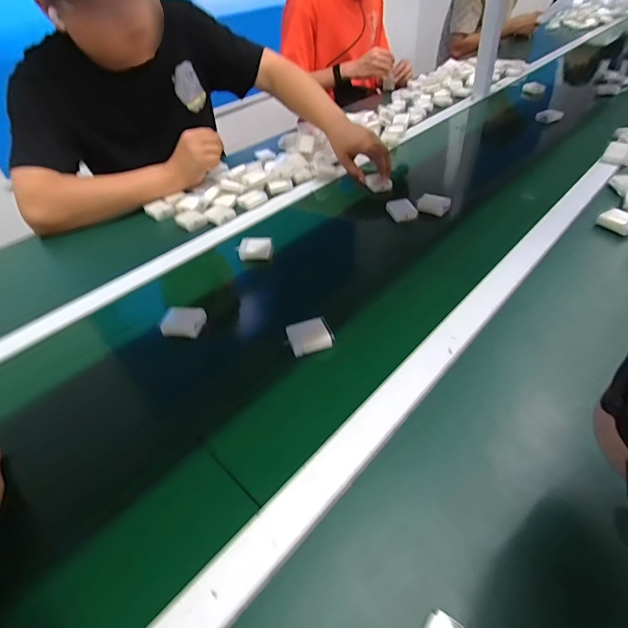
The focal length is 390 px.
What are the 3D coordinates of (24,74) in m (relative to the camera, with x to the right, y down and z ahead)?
(-0.568, -0.470, 0.759)

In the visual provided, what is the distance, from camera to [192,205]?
29.67 inches

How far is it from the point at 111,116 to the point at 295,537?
0.98 meters

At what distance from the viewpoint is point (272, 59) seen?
87.6cm

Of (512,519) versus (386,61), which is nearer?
(512,519)

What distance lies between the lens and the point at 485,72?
1099 mm

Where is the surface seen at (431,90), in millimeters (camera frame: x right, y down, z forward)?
(363, -687, 1191)

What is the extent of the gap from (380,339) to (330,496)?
19.90 inches

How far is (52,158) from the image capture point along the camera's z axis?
0.81 metres

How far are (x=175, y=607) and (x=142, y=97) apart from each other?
40.39 inches

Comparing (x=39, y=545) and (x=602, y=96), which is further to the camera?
(x=602, y=96)

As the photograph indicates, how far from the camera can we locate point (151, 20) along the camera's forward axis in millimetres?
722

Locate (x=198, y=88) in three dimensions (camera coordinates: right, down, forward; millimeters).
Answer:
(-274, -537, 922)

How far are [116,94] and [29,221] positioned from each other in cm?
39.0

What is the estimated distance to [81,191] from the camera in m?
0.73

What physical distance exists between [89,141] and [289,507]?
36.08 inches

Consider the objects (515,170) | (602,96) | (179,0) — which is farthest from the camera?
(515,170)

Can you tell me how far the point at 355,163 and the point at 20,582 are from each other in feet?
2.54

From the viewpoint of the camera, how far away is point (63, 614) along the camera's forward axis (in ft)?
0.96

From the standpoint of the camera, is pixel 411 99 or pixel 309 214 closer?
pixel 309 214

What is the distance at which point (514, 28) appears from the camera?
5.638 feet

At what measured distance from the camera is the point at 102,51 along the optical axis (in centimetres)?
69.8

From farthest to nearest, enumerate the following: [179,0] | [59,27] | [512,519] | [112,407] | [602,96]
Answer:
[602,96] > [179,0] > [59,27] > [112,407] > [512,519]
